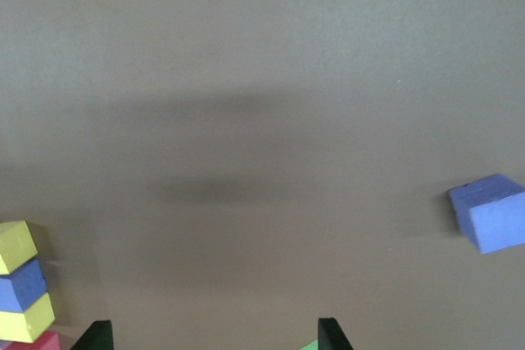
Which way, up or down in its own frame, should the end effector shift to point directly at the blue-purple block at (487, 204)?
You'd move up.
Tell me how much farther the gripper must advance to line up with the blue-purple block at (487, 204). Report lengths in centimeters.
Close to 20.3 cm.
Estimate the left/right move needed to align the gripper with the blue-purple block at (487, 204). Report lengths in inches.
About 10.9 in right.
